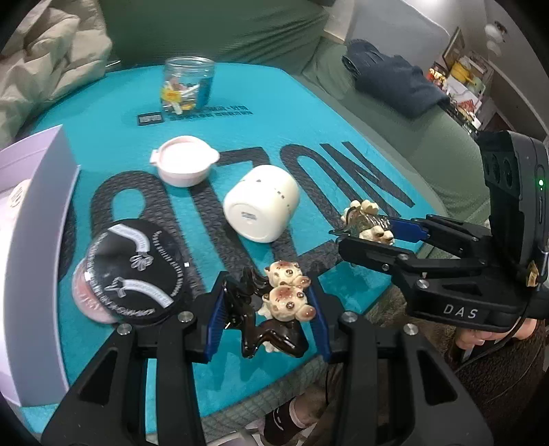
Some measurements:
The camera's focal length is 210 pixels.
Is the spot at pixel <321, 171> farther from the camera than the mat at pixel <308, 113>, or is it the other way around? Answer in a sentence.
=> In this photo, of the spot at pixel <321, 171> and the mat at pixel <308, 113>, the more distant one is the mat at pixel <308, 113>.
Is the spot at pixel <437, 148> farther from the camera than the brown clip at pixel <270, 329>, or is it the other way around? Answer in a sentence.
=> In this photo, of the spot at pixel <437, 148> and the brown clip at pixel <270, 329>, the more distant one is the spot at pixel <437, 148>.
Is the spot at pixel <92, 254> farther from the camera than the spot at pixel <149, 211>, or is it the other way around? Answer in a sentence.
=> In this photo, of the spot at pixel <92, 254> and the spot at pixel <149, 211>, the more distant one is the spot at pixel <149, 211>.
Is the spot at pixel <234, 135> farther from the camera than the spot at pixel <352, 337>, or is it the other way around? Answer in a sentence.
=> In this photo, of the spot at pixel <234, 135> and the spot at pixel <352, 337>, the more distant one is the spot at pixel <234, 135>.
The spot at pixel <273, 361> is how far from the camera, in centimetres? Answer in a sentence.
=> From the viewpoint of this photo, the spot at pixel <273, 361> is 12.5 cm away.
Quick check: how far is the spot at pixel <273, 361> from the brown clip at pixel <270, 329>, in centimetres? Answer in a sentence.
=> The distance separating the spot at pixel <273, 361> and the brown clip at pixel <270, 329> is roughly 6.5 cm.
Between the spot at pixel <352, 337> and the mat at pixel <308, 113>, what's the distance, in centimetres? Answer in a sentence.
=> The Euclidean distance from the spot at pixel <352, 337> to the mat at pixel <308, 113> measures 41.3 cm.
